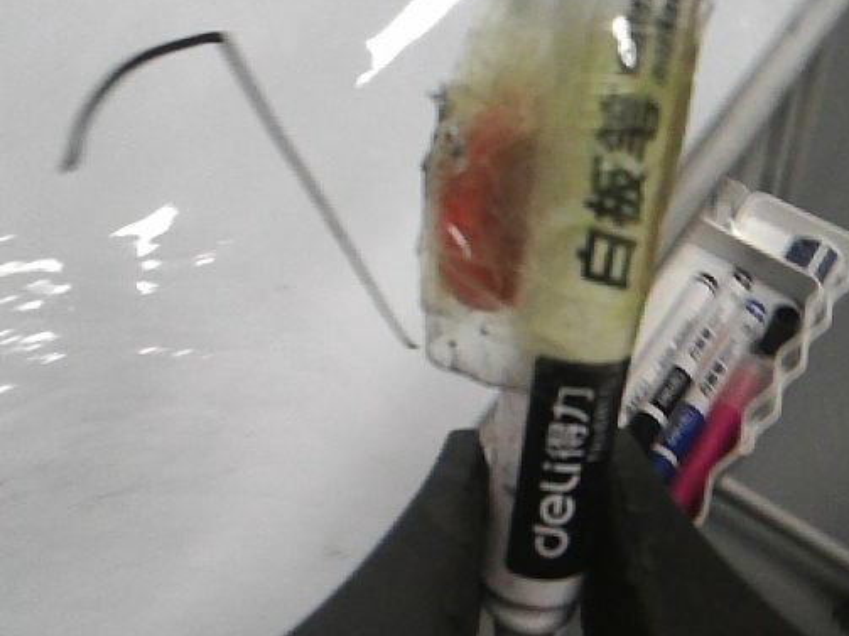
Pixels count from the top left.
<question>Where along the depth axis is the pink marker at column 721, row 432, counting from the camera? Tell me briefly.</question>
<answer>Approximately 17.0 in.</answer>
